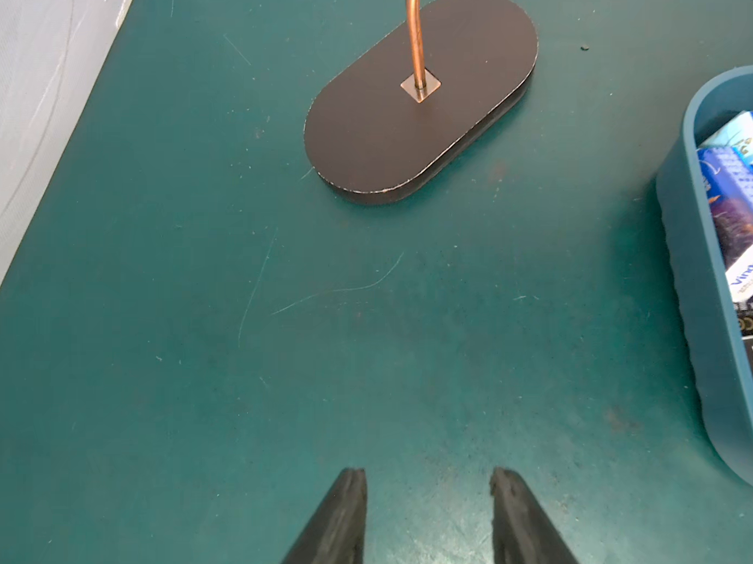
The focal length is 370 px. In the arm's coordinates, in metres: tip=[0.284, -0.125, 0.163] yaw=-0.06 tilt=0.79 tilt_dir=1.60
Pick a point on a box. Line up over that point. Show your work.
Box: pixel (705, 365)
Going straight down, the gripper lands at: (452, 446)
Gap right in the image ≈ 0.149 m
Gap up in the image ≈ 0.042 m
Image right, in the arm's axes = (cos(yaw), sin(yaw)) = (cos(-0.06), sin(-0.06)) = (0.998, -0.060)
Image up, in the arm's axes = (-sin(yaw), cos(yaw)) = (0.060, 0.998)
Move = gap right × image right + gap up × image up = 0.149 × (0.998, -0.060) + 0.042 × (0.060, 0.998) = (0.151, 0.033) m
New position = tip + move = (0.284, -0.125) + (0.151, 0.033) = (0.435, -0.092) m
Distance to move = √(0.151² + 0.033²) = 0.155 m
Lined up to begin with (within 0.02 m)? 0.155 ≥ 0.02, so no
